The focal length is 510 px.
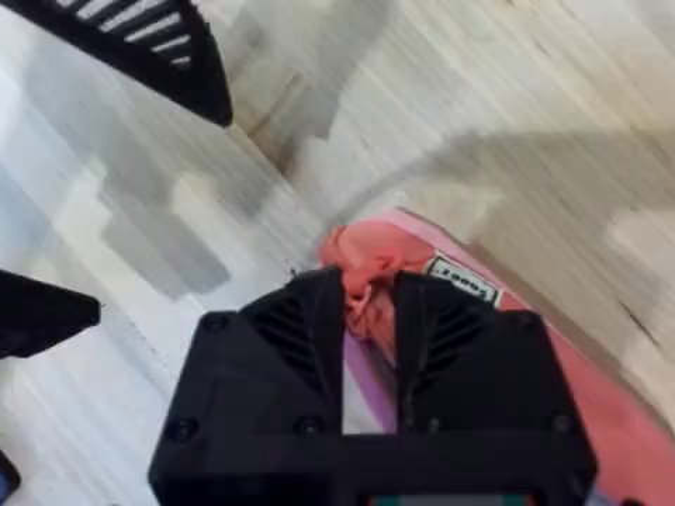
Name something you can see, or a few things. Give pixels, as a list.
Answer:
- bag [591,420]

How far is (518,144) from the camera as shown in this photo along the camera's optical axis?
25.4 cm

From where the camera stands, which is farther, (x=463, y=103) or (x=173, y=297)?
(x=173, y=297)

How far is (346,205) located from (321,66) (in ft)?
0.249

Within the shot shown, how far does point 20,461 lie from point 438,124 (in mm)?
364

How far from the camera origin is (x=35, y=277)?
1.142ft

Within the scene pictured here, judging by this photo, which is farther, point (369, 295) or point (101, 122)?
point (101, 122)

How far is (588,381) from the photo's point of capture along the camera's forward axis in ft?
0.707

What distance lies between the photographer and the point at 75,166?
1.075 feet

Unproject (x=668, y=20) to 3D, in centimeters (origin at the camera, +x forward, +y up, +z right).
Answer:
(22.8, 10.8, 15.3)

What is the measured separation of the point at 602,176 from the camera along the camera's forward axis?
24.5 cm

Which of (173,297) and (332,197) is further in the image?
(173,297)

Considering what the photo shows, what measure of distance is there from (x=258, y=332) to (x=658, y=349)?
0.671 ft

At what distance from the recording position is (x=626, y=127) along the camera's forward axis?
0.240 metres

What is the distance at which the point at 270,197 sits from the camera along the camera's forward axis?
29.5 centimetres

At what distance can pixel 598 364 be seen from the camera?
0.259 metres

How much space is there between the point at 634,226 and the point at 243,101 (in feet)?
0.709

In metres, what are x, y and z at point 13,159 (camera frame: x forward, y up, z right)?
(0.340, 0.060, -0.207)
